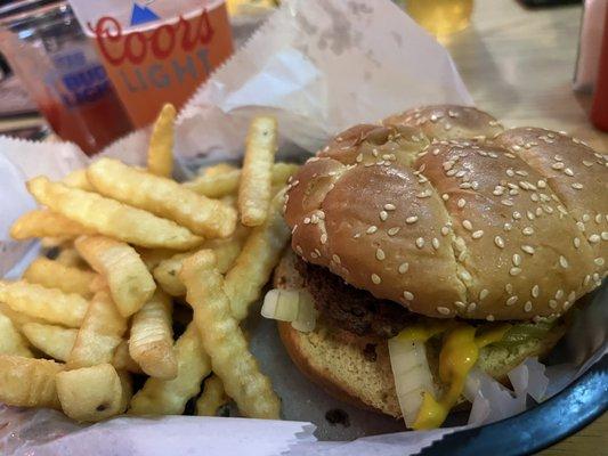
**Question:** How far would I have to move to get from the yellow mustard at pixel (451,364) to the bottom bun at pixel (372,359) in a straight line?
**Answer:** 3.5 centimeters

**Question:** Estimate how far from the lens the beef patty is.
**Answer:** 35.3 centimeters

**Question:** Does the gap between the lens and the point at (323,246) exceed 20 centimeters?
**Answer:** yes

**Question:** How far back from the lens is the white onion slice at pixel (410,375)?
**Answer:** 34.4 centimeters

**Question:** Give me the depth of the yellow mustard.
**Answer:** 33.8 centimeters

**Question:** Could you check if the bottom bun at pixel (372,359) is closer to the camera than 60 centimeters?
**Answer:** yes

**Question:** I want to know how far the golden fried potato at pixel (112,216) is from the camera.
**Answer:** 38.5 centimeters

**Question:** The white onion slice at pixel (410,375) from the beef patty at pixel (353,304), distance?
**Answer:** 3.5 centimeters

